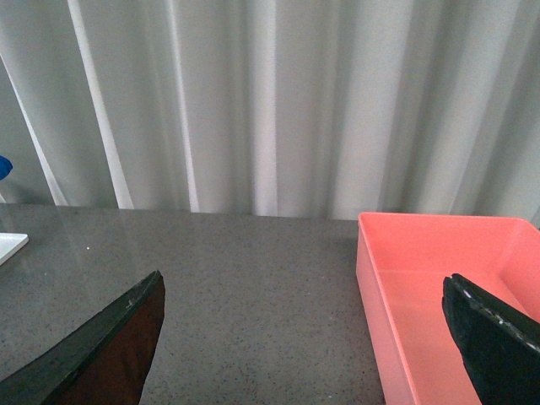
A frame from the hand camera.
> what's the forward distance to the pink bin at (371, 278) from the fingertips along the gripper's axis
233 mm along the approach axis.
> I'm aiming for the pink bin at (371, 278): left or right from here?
Going by the photo, right.
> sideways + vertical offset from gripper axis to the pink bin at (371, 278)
Move the gripper 114 mm to the right and 210 mm down.
